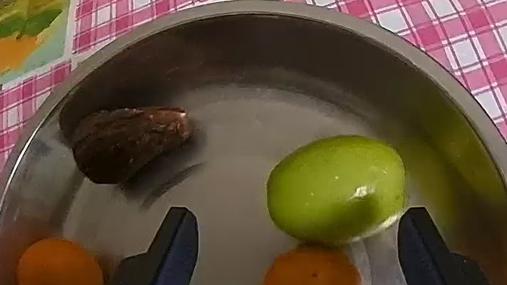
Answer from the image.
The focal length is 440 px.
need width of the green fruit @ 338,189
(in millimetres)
52 millimetres
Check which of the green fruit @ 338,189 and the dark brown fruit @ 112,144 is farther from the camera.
the dark brown fruit
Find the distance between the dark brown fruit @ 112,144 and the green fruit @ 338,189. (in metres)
0.102 metres
